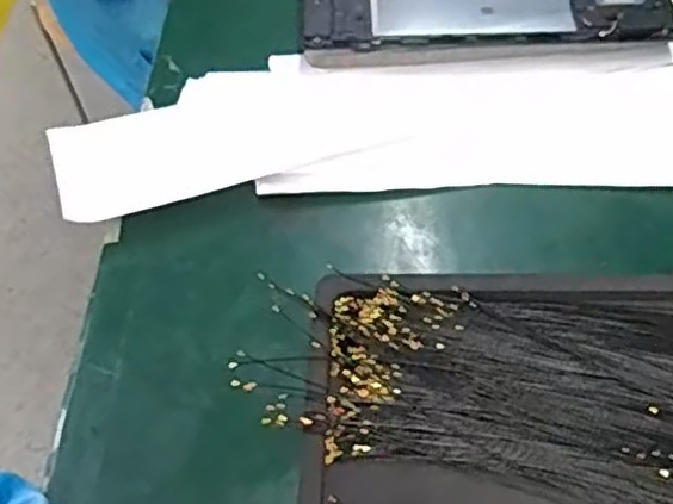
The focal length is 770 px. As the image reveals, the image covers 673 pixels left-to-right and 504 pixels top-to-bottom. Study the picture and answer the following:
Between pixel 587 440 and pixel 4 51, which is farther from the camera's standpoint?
pixel 4 51

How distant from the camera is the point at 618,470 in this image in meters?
0.326

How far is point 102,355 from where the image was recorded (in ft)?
1.289

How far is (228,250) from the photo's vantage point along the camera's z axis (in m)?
0.420

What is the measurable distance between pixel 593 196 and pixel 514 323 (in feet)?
0.370

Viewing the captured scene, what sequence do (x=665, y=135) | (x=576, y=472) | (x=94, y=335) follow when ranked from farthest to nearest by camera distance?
(x=665, y=135) → (x=94, y=335) → (x=576, y=472)

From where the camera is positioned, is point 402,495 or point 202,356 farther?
point 202,356

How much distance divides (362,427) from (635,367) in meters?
0.131

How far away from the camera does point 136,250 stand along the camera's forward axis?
16.88 inches

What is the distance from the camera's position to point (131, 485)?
0.358 m

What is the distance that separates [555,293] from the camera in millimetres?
378

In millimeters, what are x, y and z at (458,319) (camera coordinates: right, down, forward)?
(60, 33, 369)

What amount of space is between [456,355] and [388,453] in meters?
0.054

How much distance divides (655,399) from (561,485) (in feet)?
0.196

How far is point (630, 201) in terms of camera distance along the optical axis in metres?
0.426

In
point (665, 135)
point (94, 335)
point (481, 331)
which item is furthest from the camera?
point (665, 135)

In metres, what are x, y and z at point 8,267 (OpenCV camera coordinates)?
(-0.538, 0.026, 1.394)

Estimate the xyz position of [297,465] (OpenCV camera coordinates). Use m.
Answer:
(-0.016, 0.094, 0.349)

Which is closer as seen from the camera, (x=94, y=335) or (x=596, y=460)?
(x=596, y=460)

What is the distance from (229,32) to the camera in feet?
1.728

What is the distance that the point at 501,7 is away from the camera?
493mm

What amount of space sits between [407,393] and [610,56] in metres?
0.277

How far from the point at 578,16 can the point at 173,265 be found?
0.297m
